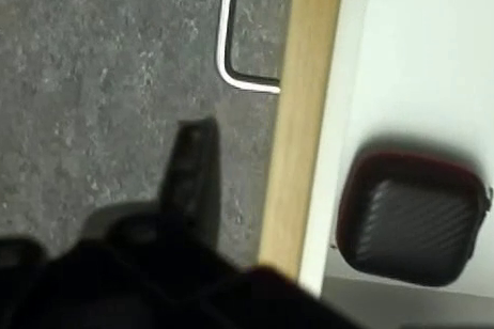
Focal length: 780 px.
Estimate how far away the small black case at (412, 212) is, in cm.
44.5
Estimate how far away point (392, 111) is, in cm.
43.0
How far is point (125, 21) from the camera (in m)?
1.162
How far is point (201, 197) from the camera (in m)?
0.131
